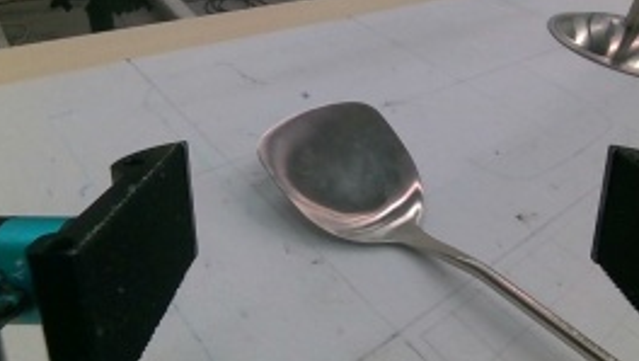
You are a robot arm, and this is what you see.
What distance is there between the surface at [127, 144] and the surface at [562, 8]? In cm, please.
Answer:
49.8
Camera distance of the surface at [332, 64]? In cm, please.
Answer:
38.8
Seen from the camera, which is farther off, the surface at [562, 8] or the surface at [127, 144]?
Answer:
surface at [562, 8]
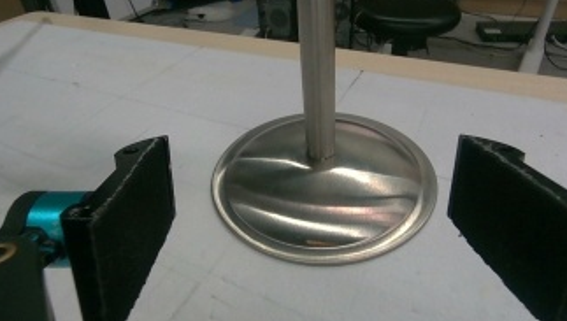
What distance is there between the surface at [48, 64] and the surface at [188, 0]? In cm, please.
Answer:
262.0
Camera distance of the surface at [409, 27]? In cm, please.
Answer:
104.5
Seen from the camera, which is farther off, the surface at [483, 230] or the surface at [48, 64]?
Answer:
surface at [48, 64]
